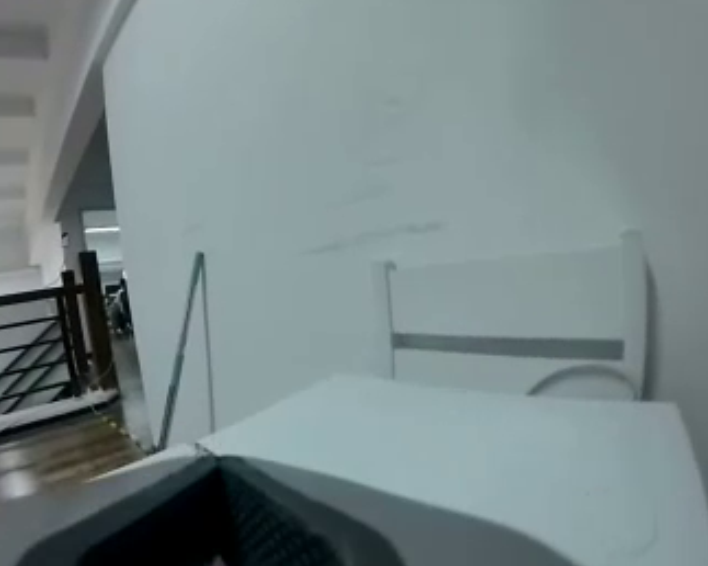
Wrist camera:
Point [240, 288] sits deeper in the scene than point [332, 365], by 0.135 m.
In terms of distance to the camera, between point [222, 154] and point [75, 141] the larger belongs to point [75, 141].
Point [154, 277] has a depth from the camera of 1.044 m.
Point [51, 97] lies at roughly 1.788 m from the camera.
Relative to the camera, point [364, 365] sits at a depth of 0.587 m.
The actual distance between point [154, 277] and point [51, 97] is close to 2.473 m.
